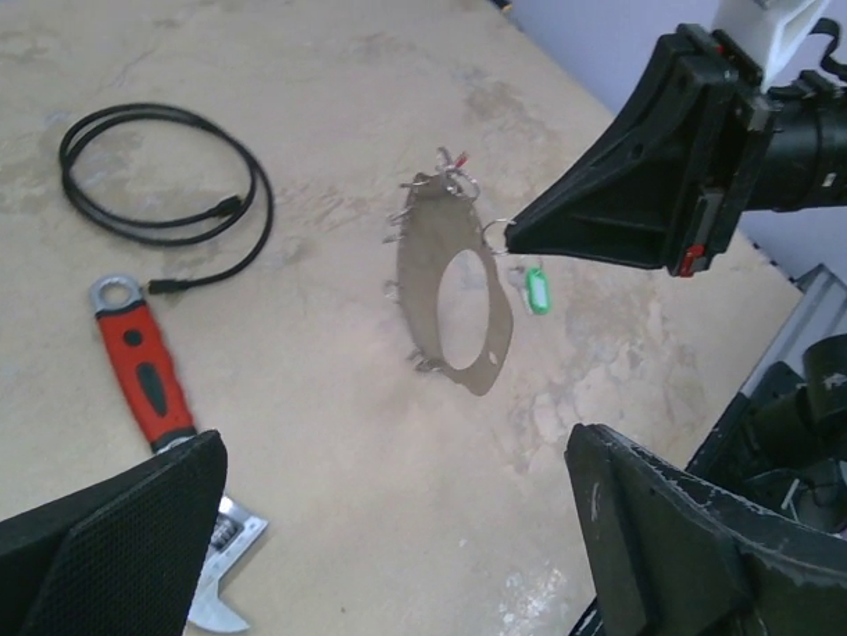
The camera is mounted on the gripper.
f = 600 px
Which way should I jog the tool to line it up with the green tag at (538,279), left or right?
right
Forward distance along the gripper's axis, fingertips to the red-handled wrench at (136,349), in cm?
17.8 cm
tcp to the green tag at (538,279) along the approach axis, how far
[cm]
33.2 cm
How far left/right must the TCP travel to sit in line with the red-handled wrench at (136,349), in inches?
left: 7.6 in
